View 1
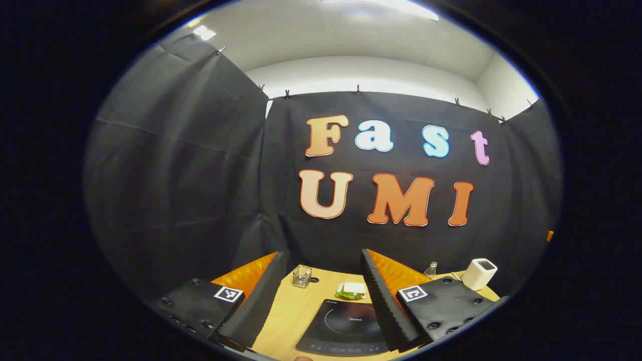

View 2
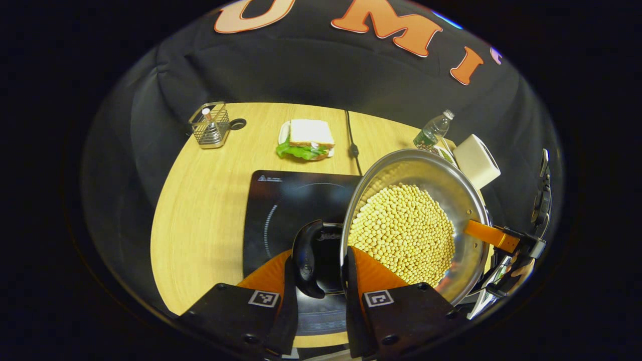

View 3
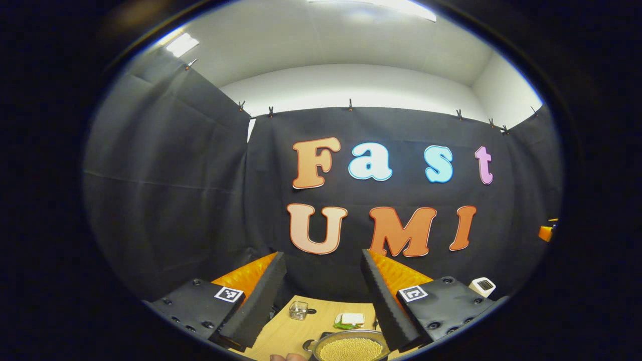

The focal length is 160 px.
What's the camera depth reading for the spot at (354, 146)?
33.2 in
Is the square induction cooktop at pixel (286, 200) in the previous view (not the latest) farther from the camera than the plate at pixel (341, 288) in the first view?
No
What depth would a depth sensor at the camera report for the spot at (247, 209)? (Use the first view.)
34.3 in
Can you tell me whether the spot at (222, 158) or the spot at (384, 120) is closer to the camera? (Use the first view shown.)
The spot at (222, 158)
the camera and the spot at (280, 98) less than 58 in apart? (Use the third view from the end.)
Yes
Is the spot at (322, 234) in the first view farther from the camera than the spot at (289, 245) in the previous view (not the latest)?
Yes
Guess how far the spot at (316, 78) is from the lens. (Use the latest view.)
47.3 in
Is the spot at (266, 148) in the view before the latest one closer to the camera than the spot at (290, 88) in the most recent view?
Yes
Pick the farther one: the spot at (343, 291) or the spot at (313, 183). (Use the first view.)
The spot at (313, 183)
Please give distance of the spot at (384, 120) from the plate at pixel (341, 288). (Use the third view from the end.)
42.6 in
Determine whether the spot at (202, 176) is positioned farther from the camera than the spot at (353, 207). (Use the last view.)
No
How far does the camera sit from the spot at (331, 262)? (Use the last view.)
29.8 in
